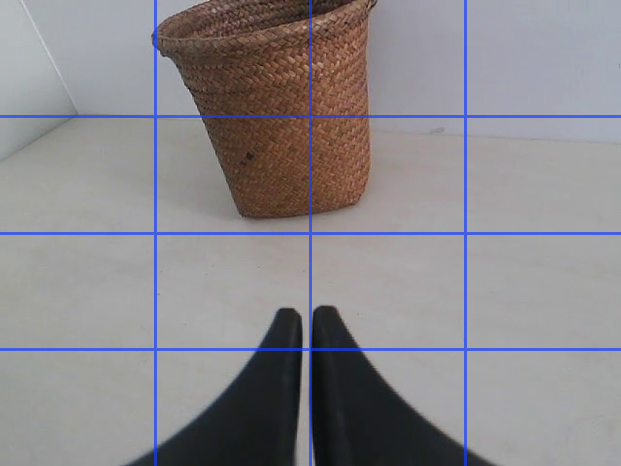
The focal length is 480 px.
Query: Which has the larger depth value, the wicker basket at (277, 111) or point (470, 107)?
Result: point (470, 107)
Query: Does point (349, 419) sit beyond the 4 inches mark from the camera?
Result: Nope
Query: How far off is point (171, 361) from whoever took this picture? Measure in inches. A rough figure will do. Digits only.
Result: 18
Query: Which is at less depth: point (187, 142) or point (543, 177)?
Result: point (543, 177)
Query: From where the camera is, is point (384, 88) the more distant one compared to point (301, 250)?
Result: Yep
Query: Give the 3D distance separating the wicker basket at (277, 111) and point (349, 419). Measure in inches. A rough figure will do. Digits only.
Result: 18
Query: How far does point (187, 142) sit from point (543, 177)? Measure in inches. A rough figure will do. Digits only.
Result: 23
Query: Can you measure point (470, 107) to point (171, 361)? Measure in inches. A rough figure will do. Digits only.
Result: 20
